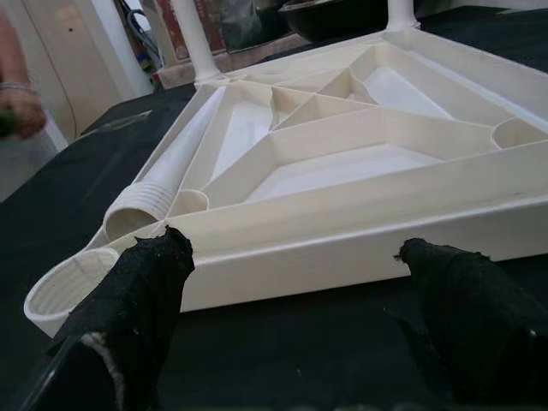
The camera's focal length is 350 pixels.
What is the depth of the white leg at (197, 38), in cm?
56.0
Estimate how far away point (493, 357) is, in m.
0.064
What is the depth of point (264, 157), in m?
0.277
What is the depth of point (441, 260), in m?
0.084
